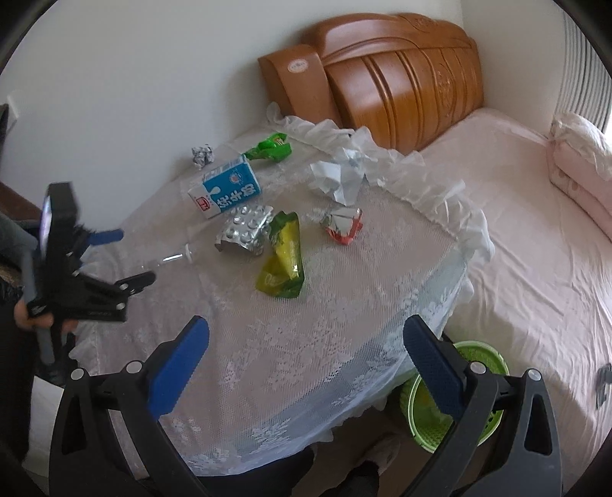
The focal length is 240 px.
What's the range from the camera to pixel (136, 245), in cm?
41.1

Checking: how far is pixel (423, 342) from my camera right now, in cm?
8.8

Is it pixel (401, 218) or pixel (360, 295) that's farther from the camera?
pixel (401, 218)

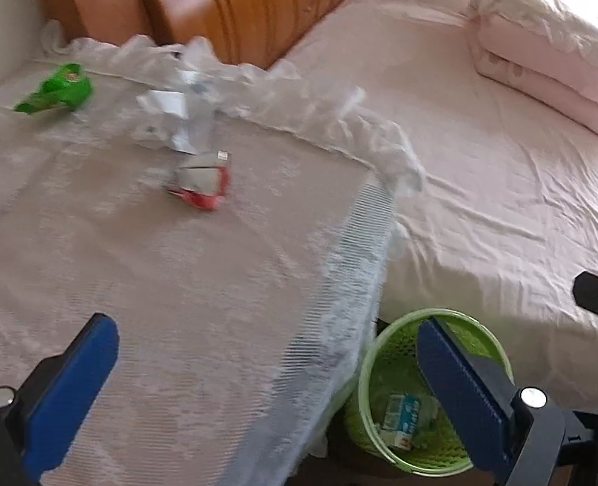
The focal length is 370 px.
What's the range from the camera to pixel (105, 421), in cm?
19.4

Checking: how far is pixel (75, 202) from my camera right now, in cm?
28.5

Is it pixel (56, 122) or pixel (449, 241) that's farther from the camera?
pixel (449, 241)

